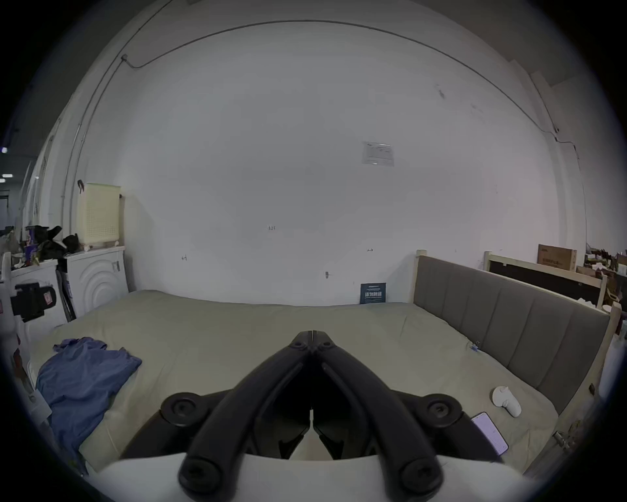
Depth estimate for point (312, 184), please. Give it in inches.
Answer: Somewhere near 41.9 inches.
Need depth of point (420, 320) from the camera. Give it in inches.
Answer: Estimated at 31.2 inches.
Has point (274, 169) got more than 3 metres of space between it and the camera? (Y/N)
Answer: N
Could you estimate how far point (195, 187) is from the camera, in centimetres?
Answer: It's roughly 102.7 centimetres from the lens.
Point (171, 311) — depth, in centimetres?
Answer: 81.2 centimetres from the camera.
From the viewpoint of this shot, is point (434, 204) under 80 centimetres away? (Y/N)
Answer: N
